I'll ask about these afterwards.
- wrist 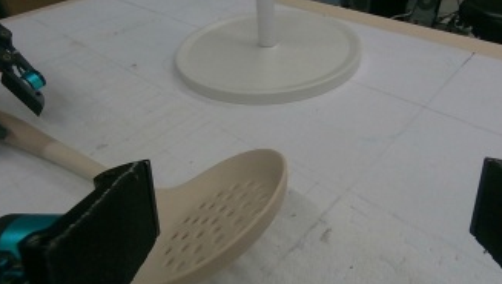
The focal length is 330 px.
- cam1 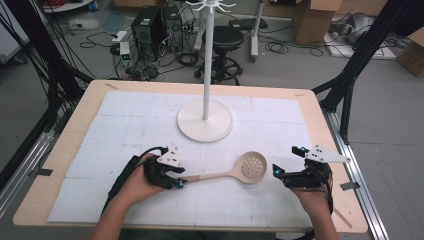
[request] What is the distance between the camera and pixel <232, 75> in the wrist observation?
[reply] 33.3 cm
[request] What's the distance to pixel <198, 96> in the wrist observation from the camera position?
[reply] 33.2 cm
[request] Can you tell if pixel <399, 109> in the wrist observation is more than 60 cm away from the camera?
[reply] no
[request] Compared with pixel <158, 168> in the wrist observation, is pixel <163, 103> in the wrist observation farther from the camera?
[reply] yes
